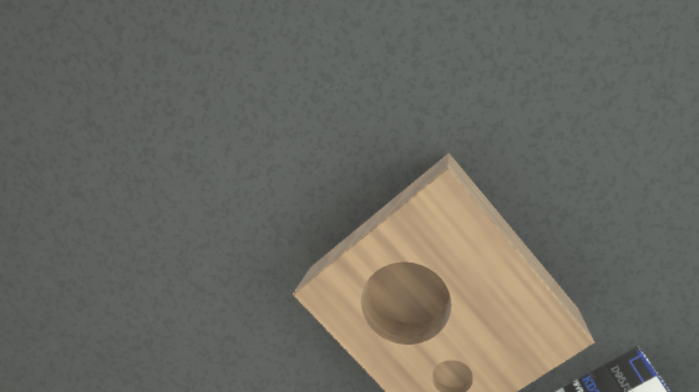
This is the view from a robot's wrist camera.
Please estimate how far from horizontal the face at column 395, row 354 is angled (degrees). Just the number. 0
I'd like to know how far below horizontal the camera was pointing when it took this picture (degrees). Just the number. 73
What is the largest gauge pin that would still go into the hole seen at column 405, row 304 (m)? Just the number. 0.03
